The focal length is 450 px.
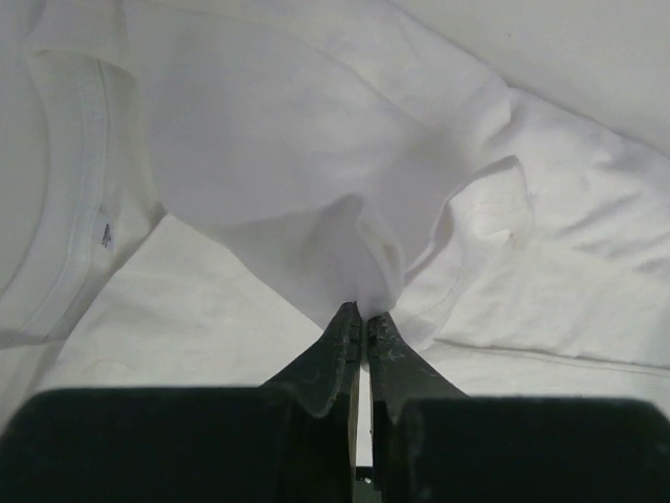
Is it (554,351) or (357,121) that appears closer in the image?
(357,121)

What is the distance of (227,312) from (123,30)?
144 millimetres

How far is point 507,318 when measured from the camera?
294 millimetres

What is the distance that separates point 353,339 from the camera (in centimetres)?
10.9

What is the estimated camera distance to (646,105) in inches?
10.36

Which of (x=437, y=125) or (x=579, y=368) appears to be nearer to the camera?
(x=437, y=125)

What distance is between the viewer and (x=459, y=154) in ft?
0.81

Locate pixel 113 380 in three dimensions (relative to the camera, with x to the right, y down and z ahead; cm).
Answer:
(-12.0, 7.1, 25.3)

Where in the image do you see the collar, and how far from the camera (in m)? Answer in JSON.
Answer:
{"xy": [70, 210], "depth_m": 0.224}

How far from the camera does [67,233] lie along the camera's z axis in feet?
0.74

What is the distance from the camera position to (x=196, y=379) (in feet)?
0.86

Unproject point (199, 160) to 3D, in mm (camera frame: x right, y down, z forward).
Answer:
(-65, -43, 222)

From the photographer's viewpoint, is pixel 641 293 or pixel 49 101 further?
pixel 641 293

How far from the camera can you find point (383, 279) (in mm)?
139

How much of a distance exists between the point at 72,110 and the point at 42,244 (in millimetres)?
66

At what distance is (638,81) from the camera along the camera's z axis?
257mm

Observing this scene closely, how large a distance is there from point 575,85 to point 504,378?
7.74 inches

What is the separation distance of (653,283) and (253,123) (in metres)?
0.30
